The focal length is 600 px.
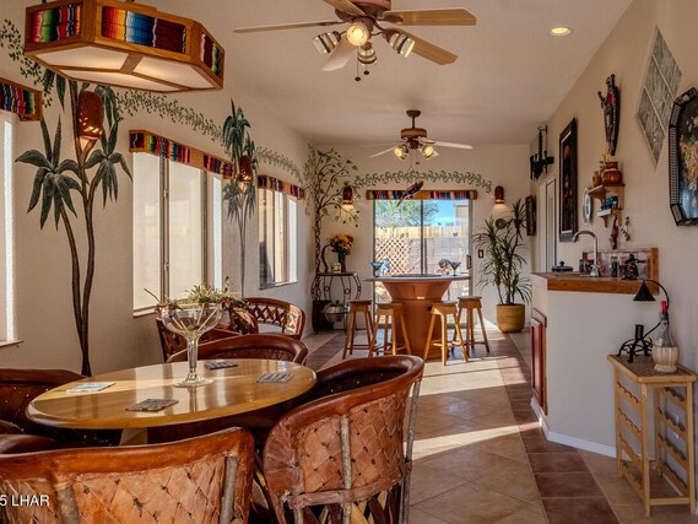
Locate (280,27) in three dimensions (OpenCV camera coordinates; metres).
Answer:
(-0.37, -1.26, 3.25)

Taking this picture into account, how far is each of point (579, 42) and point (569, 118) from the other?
161cm

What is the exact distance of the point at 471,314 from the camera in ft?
24.1

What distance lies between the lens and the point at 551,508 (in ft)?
9.70

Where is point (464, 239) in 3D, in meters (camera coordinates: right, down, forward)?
(1.93, -0.37, 10.09)

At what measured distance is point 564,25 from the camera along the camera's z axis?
4.66 metres

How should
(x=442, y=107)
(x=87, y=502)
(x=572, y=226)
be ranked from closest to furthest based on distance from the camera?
(x=87, y=502)
(x=572, y=226)
(x=442, y=107)

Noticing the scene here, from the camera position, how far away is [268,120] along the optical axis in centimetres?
744

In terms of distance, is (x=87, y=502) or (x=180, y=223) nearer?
(x=87, y=502)

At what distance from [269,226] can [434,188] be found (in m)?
3.47

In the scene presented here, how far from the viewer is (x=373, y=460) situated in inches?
73.8

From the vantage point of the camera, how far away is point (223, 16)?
442 cm

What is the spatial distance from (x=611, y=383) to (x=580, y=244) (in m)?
2.47

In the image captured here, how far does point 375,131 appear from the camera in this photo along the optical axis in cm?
882

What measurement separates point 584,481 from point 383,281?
3994mm

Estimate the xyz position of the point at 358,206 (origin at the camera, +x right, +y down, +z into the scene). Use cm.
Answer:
(16, -92, 1006)

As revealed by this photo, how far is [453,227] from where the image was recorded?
10113mm

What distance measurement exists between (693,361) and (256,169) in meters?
5.08

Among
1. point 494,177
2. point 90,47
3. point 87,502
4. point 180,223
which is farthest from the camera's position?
point 494,177

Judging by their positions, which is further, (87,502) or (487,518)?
(487,518)

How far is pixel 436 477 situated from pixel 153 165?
312 centimetres

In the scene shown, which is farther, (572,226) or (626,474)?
(572,226)

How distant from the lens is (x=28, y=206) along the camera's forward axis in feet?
10.5
